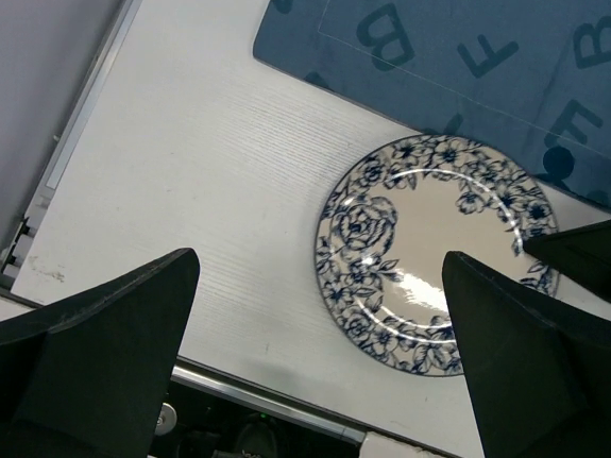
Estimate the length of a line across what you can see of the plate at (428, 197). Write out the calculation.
Actual span ≈ 21.8 cm
Edges: (340, 326), (524, 171)
Span in pixels = √((524 - 340)² + (326 - 171)²) = 241 px
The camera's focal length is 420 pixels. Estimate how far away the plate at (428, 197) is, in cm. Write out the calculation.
Depth = focal length × actual span / span in pixels = 420 × 21.8 / 241 = 38.0 cm
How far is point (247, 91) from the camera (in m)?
0.38
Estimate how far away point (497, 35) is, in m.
0.41
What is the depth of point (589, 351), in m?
0.06
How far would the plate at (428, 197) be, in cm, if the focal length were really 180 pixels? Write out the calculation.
Depth = focal length × actual span / span in pixels = 180 × 21.8 / 241 = 16.3 cm
